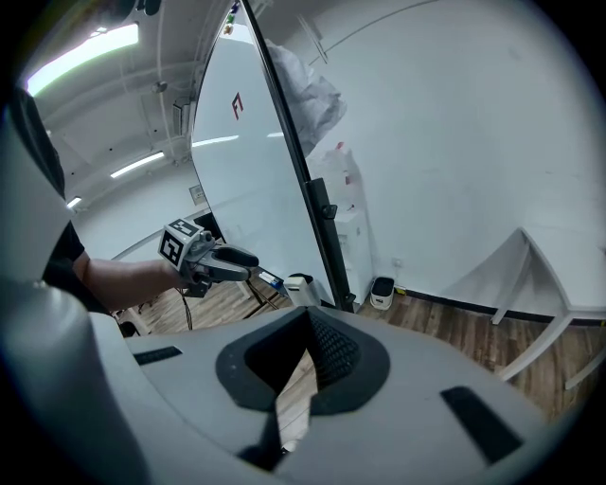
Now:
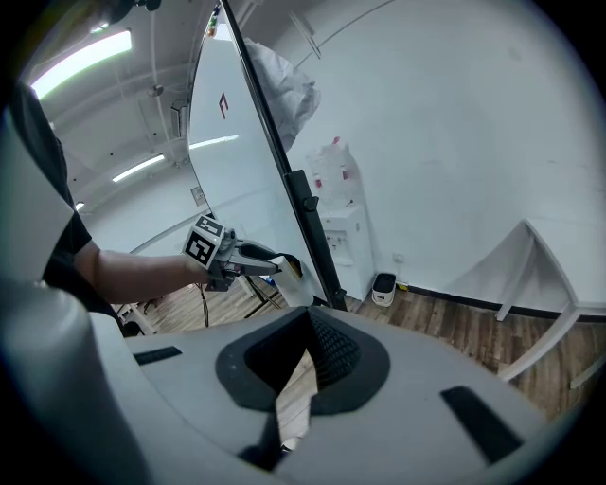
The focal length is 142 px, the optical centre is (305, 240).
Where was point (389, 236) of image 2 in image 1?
[389, 241]
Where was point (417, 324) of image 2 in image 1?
[414, 327]
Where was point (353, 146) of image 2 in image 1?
[356, 152]
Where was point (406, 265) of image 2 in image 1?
[404, 270]
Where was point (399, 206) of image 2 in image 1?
[399, 212]
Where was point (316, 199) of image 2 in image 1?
[335, 207]
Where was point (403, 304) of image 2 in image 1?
[401, 308]
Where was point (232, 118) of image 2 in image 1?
[246, 120]
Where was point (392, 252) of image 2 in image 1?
[391, 256]
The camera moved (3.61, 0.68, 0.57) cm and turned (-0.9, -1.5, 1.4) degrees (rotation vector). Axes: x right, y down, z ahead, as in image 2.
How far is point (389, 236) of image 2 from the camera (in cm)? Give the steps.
Match in image 1: (389, 241)
Lens distortion: too large to triangulate
Depth ~ 105.6 cm
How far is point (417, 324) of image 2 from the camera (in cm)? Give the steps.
Match in image 1: (414, 327)
Lens distortion: too large to triangulate
Depth ~ 85.2 cm
